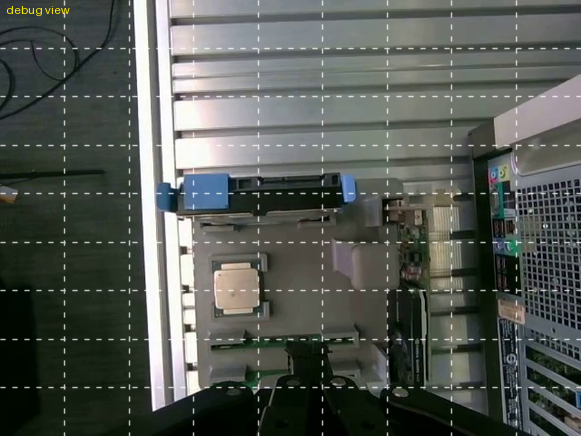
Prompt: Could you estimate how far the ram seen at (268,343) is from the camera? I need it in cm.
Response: 34.0 cm

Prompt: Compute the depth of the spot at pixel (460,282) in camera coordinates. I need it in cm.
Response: 37.6 cm

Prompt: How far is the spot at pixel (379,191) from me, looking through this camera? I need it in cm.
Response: 36.8 cm

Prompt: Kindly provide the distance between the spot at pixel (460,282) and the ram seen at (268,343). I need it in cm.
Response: 21.1 cm

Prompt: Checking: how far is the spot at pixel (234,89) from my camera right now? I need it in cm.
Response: 37.4 cm

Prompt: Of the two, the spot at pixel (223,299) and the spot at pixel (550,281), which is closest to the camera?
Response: the spot at pixel (550,281)

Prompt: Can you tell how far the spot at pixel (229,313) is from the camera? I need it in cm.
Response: 34.8 cm

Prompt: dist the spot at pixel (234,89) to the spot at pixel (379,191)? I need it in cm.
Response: 18.5 cm

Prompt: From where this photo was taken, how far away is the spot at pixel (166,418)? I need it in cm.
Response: 8.5 cm

